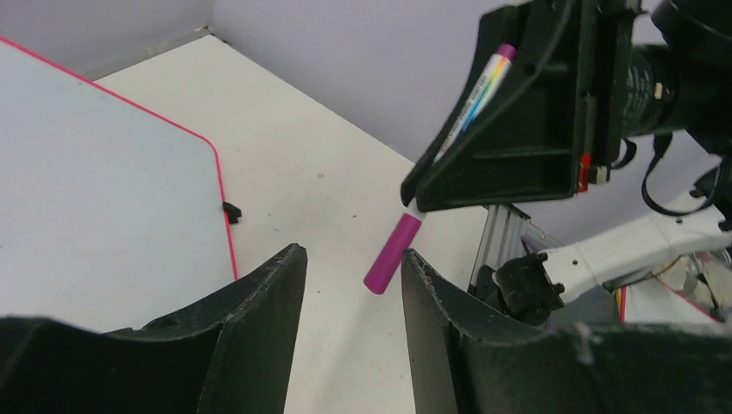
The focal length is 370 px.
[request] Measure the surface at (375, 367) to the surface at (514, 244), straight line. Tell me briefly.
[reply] It comes to 41.2cm.
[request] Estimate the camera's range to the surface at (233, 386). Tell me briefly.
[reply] The depth is 7.3cm.
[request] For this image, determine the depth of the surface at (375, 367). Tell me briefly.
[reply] It's about 49.2cm away.
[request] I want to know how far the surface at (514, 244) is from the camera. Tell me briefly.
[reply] About 75.2cm from the camera.
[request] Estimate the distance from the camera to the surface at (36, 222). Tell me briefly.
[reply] Somewhere near 30.8cm.
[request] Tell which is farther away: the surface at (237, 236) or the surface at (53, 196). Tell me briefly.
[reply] It would be the surface at (237, 236).
